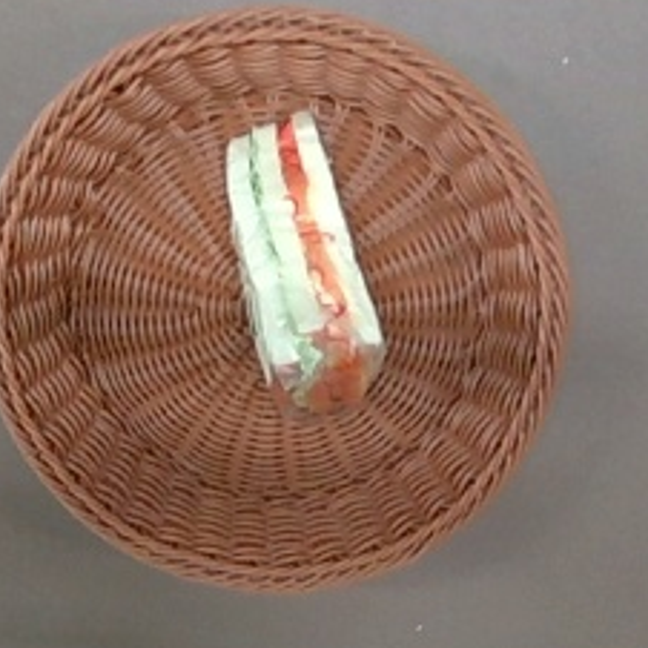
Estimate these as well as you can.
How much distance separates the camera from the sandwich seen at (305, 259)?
Roughly 19.6 in.

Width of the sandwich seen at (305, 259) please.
Maybe 2.0 in.

